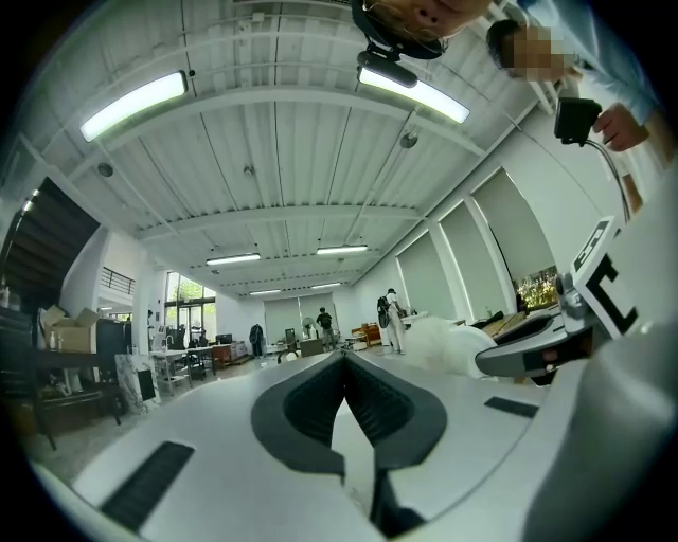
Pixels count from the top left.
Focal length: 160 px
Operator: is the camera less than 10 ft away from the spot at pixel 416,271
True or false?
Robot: False
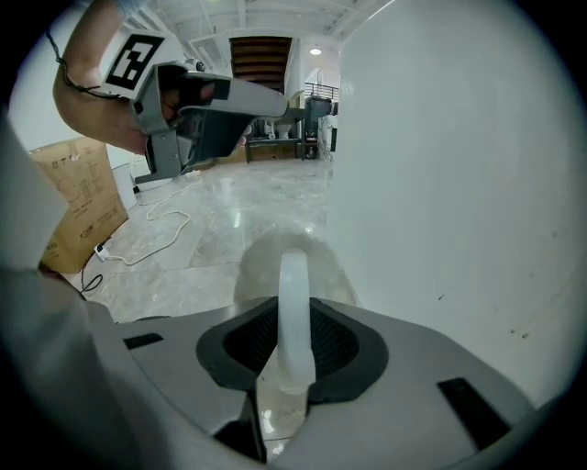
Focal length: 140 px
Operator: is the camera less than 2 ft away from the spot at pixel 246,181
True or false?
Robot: False
